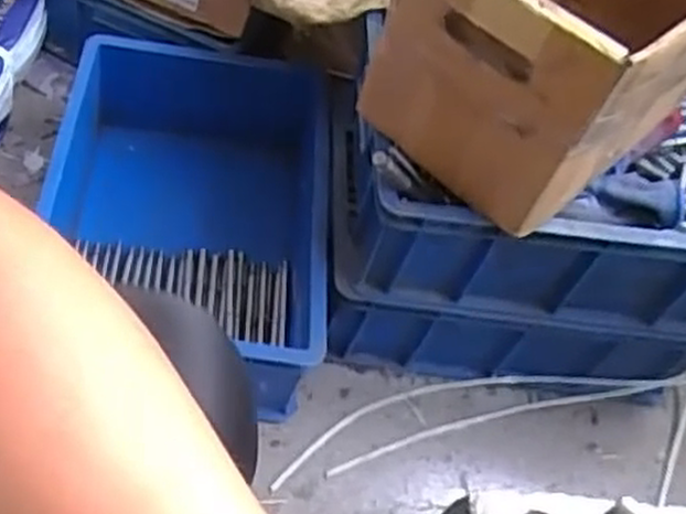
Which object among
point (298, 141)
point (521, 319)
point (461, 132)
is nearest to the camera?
point (461, 132)

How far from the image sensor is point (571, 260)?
79.1 cm

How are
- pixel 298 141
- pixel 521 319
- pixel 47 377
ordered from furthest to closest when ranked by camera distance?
pixel 298 141, pixel 521 319, pixel 47 377

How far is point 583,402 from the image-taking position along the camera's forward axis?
0.968 m

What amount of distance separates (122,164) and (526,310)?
1.666ft

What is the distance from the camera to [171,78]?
3.221 ft

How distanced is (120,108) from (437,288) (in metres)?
0.471

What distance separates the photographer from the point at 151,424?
0.959 feet

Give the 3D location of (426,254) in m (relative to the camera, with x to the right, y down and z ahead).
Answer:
(0.071, -0.005, 0.783)

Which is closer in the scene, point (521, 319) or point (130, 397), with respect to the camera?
point (130, 397)

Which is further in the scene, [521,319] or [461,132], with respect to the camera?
[521,319]

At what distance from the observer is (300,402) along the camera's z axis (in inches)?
35.73

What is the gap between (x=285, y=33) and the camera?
98.0 centimetres

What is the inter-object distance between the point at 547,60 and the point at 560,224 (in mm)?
184

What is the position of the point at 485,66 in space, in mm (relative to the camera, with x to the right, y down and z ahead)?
(105, -145, 647)

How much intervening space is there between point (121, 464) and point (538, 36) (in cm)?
44.4

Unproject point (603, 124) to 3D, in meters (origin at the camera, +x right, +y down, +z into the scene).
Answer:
(0.180, -0.097, 0.627)

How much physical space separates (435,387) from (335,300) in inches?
7.22

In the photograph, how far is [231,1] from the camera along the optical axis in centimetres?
93.9

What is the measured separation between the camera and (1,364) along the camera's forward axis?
0.279 metres

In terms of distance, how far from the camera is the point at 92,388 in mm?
286

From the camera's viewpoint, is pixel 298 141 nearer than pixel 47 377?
No

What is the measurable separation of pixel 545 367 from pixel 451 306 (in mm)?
164
